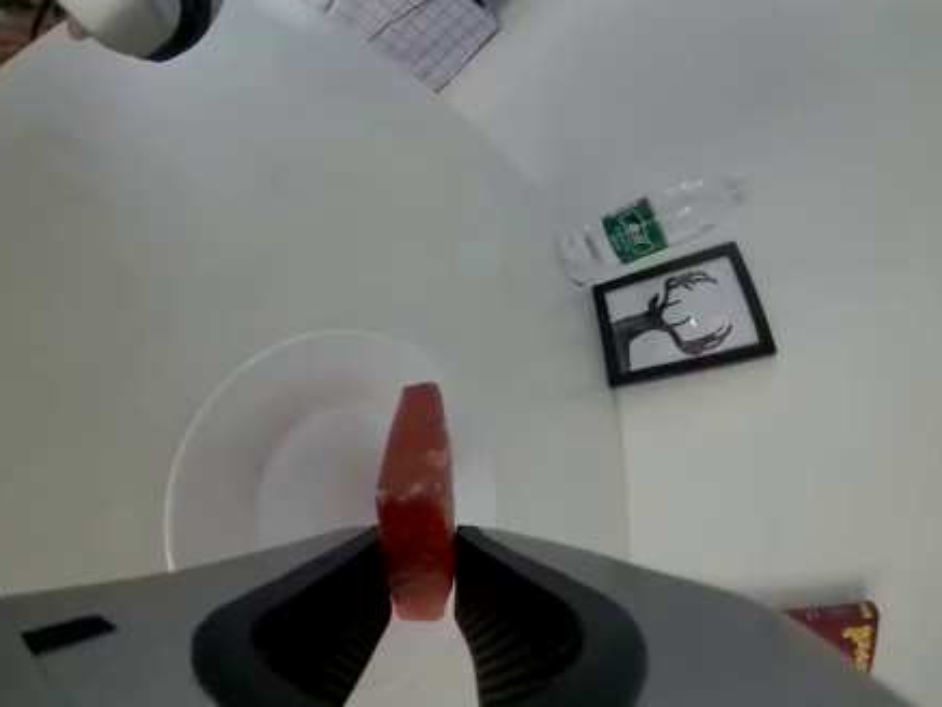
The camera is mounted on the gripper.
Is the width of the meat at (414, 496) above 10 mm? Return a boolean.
True

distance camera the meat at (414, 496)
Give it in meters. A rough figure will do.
Estimated at 0.09 m.

